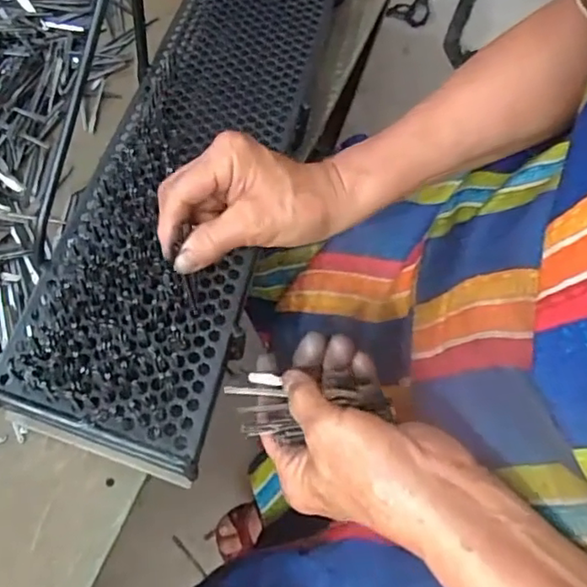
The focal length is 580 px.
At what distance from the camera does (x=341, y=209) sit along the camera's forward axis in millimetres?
350

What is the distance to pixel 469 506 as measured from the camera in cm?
30.2

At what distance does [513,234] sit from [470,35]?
1.21 meters

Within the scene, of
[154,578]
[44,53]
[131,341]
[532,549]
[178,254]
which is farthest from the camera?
[154,578]

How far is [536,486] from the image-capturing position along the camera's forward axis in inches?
13.04

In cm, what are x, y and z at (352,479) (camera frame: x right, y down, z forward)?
(2.4, 8.6, 31.3)

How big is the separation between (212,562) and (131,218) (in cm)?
65.5

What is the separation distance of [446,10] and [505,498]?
1406mm

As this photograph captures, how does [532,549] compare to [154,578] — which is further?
[154,578]

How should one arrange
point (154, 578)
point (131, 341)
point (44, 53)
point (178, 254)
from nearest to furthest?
1. point (178, 254)
2. point (131, 341)
3. point (44, 53)
4. point (154, 578)

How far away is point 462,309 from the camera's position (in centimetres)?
35.9

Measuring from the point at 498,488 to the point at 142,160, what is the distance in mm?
315

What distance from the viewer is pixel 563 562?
303 millimetres

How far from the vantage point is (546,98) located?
0.37 m

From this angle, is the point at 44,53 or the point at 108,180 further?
the point at 44,53

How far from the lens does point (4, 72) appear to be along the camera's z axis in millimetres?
534

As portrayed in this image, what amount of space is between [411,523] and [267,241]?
0.15 metres

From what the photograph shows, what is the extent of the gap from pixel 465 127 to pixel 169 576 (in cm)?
77.6

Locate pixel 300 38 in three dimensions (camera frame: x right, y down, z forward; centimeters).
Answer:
(0.6, -24.4, 52.6)

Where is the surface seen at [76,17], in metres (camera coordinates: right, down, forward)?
(-0.252, -0.323, 0.596)

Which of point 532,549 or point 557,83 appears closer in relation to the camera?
point 532,549

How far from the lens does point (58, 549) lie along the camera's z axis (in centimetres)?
40.1

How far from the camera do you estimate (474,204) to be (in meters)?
0.40
